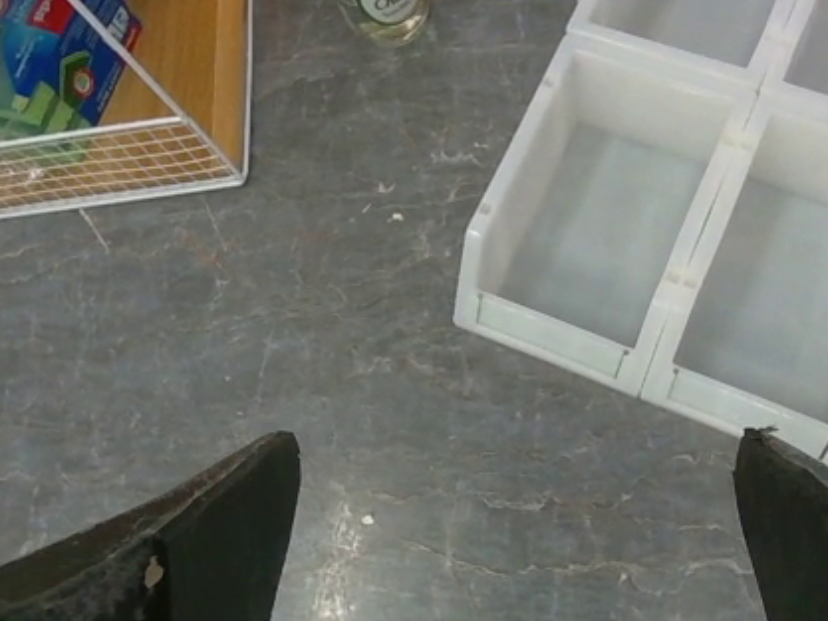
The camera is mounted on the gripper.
If someone looks at a mirrored copy of this photo, which side, left or right, should they search for the white bin located at <817, 290>? -> Left.
Does moving the white bin located at <817, 290> to the image centre require increasing its x-coordinate? -> No.
